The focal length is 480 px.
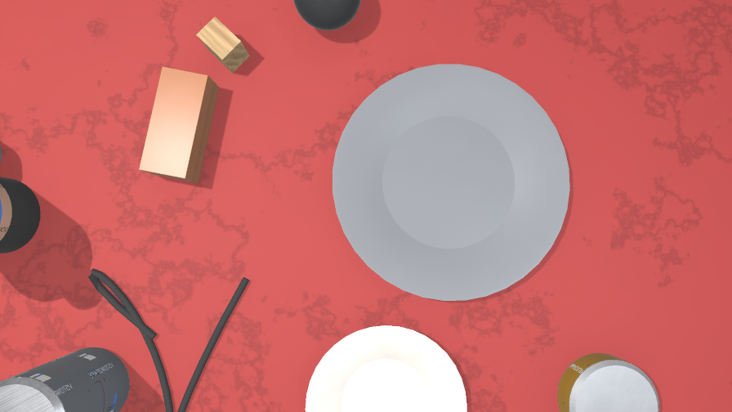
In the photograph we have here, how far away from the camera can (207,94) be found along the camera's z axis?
1.530 ft

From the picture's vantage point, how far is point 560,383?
1.554ft

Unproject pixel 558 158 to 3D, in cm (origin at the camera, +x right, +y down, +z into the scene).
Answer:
(19.1, -4.7, 47.8)

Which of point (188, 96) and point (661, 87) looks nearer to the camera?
point (188, 96)

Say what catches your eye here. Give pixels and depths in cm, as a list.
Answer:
- block (180,125): 45.4 cm
- plate (451,182): 48.7 cm

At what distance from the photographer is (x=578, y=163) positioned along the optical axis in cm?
49.5

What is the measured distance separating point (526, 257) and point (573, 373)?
11.9cm

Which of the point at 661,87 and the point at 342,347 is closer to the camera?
the point at 342,347

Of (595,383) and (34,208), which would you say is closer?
(595,383)

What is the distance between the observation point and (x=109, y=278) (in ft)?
1.57

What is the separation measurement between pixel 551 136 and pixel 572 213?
82mm

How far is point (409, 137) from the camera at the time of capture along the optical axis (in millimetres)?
490

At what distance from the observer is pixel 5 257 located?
48.0 cm

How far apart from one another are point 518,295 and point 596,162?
160mm

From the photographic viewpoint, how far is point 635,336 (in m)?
0.48

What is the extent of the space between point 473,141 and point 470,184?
0.146ft

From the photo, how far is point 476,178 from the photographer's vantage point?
488 mm

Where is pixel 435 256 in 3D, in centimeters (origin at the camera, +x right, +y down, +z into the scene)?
(7.0, 5.0, 47.9)
